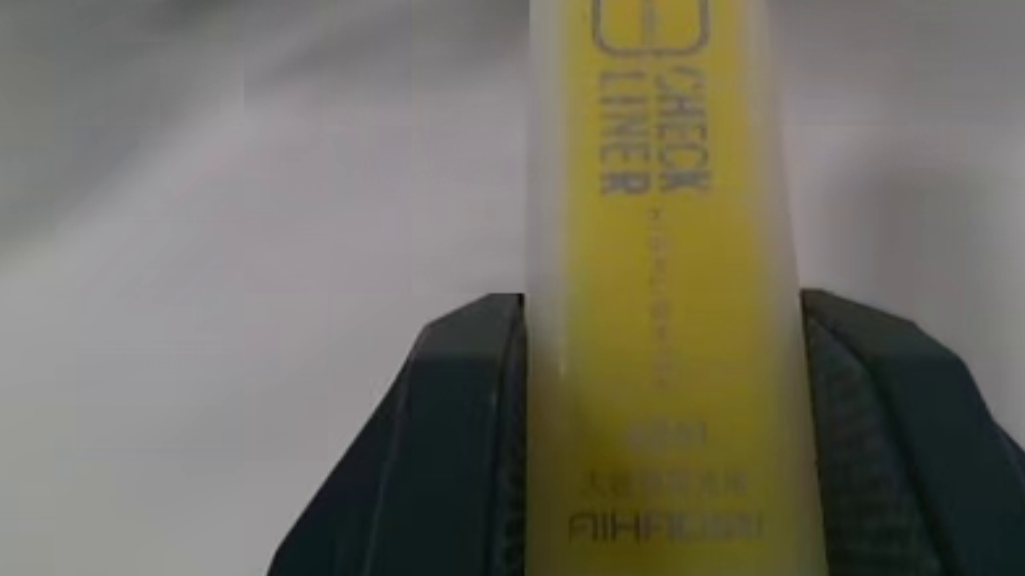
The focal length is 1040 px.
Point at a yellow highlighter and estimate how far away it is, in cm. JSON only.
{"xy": [675, 538], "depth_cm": 7.9}
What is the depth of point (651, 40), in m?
0.095
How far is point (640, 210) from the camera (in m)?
0.088
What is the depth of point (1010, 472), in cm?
6.6
